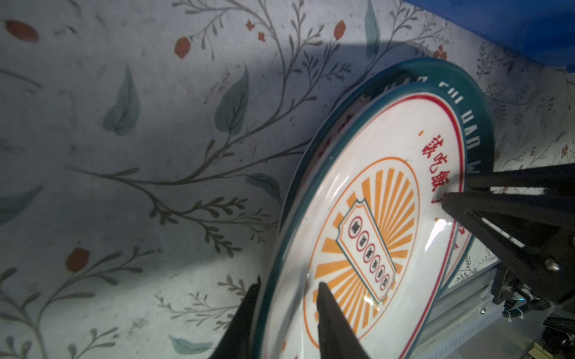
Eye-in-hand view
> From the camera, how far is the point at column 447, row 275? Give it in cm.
The depth is 18.1 centimeters.
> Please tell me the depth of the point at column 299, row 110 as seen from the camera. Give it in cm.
Its depth is about 11.6 centimeters.
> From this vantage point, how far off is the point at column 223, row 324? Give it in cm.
That's 13.1 centimeters.
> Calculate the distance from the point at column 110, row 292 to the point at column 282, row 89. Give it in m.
Somewhere around 0.130 meters.
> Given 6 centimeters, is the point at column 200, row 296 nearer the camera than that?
no
